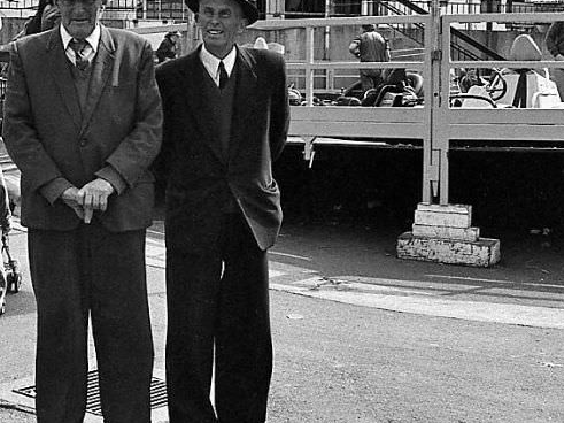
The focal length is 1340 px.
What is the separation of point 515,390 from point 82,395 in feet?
8.29

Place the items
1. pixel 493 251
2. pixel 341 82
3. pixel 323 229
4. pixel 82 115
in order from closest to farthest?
pixel 82 115
pixel 493 251
pixel 323 229
pixel 341 82

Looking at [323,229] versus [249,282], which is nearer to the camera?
[249,282]

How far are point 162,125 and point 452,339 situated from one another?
11.1 feet

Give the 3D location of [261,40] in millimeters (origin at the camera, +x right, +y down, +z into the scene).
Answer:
(-238, -1966, 15450)

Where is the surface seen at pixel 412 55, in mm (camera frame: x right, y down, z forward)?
(2218, -2636, 22689)

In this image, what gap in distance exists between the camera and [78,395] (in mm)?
5808

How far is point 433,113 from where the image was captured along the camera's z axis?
41.1ft

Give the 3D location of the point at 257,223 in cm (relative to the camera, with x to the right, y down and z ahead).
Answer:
(-11, 5, 596)

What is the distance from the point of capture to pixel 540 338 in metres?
8.70

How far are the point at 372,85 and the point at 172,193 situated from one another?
9.85m

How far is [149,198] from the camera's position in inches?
228

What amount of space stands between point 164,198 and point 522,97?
7.84 metres

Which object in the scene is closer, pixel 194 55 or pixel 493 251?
pixel 194 55

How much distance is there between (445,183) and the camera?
1245 centimetres

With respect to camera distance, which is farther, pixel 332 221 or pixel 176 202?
pixel 332 221

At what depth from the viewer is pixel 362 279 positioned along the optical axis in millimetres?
11414

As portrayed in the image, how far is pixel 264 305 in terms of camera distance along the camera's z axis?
6077 mm

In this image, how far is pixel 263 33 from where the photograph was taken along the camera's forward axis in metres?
25.2

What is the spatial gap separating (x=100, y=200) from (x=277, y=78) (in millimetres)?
1055

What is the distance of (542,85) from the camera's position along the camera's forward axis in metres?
13.3

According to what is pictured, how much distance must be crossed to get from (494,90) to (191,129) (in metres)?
8.57

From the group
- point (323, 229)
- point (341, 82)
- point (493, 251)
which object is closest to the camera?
point (493, 251)
